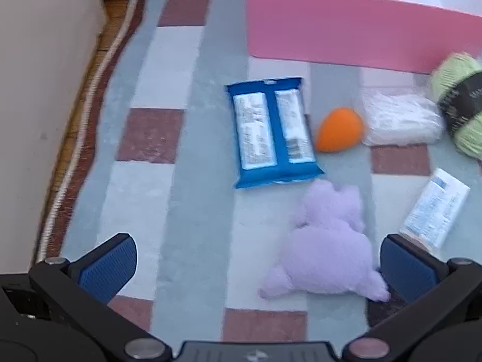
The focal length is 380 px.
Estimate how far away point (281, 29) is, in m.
0.392
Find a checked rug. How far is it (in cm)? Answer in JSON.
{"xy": [195, 139], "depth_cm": 38.5}
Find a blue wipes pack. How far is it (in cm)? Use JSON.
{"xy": [274, 132], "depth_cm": 37.8}
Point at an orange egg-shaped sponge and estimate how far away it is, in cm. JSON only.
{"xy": [339, 129], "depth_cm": 36.2}
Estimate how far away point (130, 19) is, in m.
0.480
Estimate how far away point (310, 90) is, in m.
0.417
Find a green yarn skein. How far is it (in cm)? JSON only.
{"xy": [476, 106], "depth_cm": 34.6}
